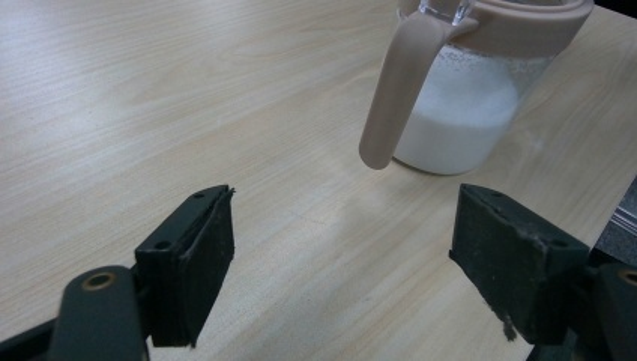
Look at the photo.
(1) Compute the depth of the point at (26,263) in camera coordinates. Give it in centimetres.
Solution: About 14.1 centimetres.
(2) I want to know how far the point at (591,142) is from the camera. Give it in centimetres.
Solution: About 23.4 centimetres.
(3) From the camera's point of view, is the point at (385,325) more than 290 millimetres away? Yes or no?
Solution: No.
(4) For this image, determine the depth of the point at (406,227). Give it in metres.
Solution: About 0.170 metres.
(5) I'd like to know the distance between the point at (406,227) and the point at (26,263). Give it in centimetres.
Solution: About 17.6 centimetres.
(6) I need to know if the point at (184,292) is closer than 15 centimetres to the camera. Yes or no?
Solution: Yes.
